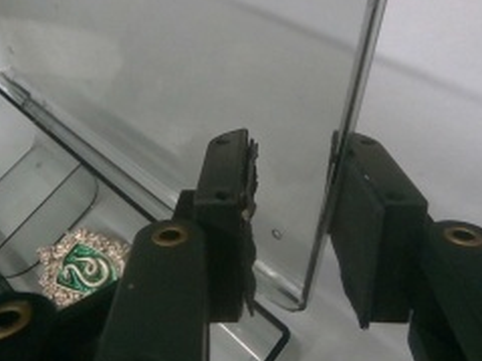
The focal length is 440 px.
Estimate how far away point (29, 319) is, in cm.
5.8
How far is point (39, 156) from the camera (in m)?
0.236
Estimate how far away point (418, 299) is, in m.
0.073
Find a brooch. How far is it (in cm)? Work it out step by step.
Location: (83, 263)
Opposite edges: (41, 282), (122, 242)
Size in the image = √((122 − 41)² + (282 − 242)²) = 90 px
Physical size ≈ 4.1 cm
Distance = focal length × physical size ÷ size in the image = 440 × 4.1 ÷ 90 = 20.0 cm
